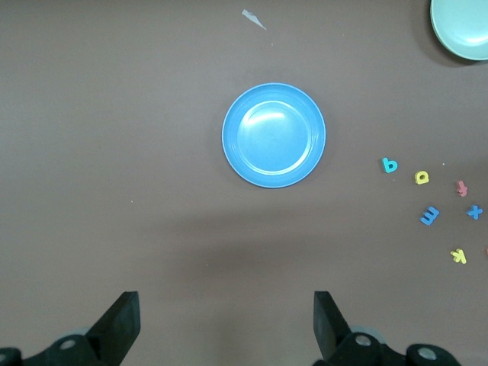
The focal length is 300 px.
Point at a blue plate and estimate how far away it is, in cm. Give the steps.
Pixel: (273, 130)
Edge pixels: (273, 83), (273, 187)
Span in pixels = 187 - 83 = 104 px
Real span ≈ 19.8 cm
Depth = focal length * real span / span in pixels = 300 * 19.8 / 104 = 57.1 cm
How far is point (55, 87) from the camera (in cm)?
56.4
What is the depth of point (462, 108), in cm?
58.6
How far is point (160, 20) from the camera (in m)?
0.552
